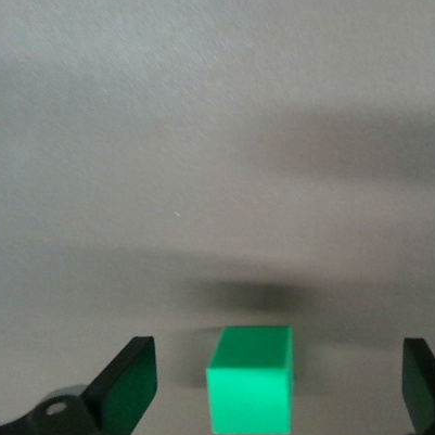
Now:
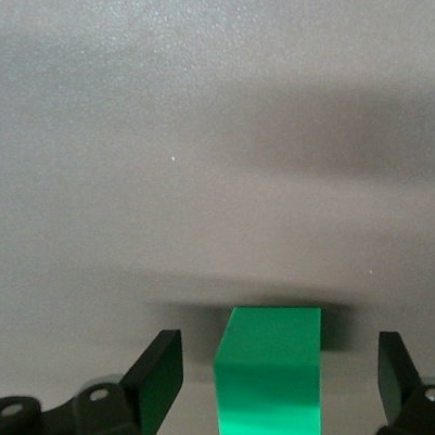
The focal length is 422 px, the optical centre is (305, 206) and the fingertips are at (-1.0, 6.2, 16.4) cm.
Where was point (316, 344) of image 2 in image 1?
[287, 358]
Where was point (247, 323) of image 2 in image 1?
[235, 341]
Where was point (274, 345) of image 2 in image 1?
[255, 358]
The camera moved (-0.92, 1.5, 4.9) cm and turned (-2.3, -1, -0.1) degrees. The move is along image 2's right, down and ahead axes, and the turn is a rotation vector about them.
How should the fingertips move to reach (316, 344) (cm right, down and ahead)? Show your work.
Same point in image 1: (287, 358)
Lens distortion: small
Without the rotation = (287, 358) rotated by (2.3, 1, 0.1) degrees = (294, 339)
Shift in x = 294 - 316 = -22 px
Pixels from centre = 294 - 305 = -11 px
Depth = (focal length · move right - pixels from centre · move ahead) / shift = (422 · (-0.92) - (-11) · 4.9) / (-22) = (-388.24 - (-53.9)) / (-22) = -334.34 / (-22) = 15.2 cm
Right of the camera = (x - centre x) · depth / focal length = (316 - 305) · 15.2 / 422 = 0.4 cm
Down from the camera = (y - centre y) · depth / focal length = (344 - 206) · 15.2 / 422 = 5.0 cm
Offset = (right, down, depth) - fingertips = (0.4, 5.0, 15.2) - (-1.0, 6.2, 16.4) = (1.4, -1.2, -1.2) cm
If I closed now, would that point be between the fingertips? maybe
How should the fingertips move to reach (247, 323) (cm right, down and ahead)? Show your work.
Same point in image 1: (235, 341)
Lens distortion: small
Without the rotation = (235, 341) rotated by (2.3, 1, 0.1) degrees = (243, 322)
Shift in x = 243 - 247 = -4 px, too small to triangulate
Depth by eye ≈ 15.7 cm
Right of the camera = (x - centre x) · depth / focal length = (247 - 305) · 15.7 / 422 = -2.2 cm
Down from the camera = (y - centre y) · depth / focal length = (323 - 206) · 15.7 / 422 = 4.4 cm
Offset = (right, down, depth) - fingertips = (-2.2, 4.4, 15.7) - (-1.0, 6.2, 16.4) = (-1.2, -1.8, -0.7) cm
If I closed now, would that point be between the fingertips? no
